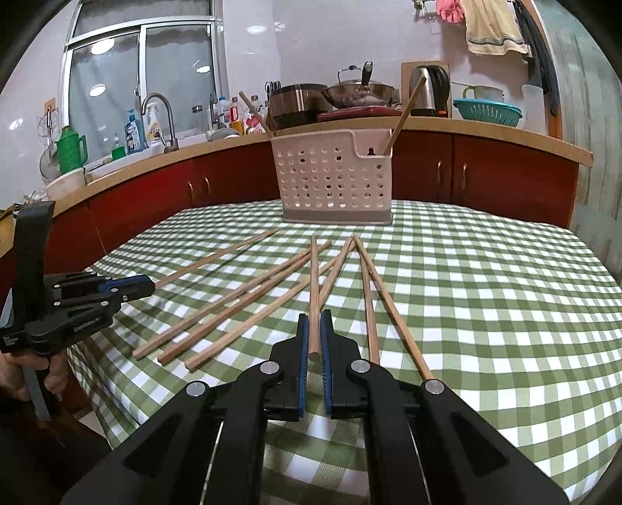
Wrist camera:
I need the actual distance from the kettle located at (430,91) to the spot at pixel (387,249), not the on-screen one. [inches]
Straight line: 28.5in.
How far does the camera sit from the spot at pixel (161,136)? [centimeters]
101.7cm, roughly.
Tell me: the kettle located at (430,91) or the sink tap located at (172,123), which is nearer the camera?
The kettle, I think.
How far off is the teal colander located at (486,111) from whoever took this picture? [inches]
It's 21.1in away.
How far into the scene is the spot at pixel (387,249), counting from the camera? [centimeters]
I'd estimate 28.6cm.
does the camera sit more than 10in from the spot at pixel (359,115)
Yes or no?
yes
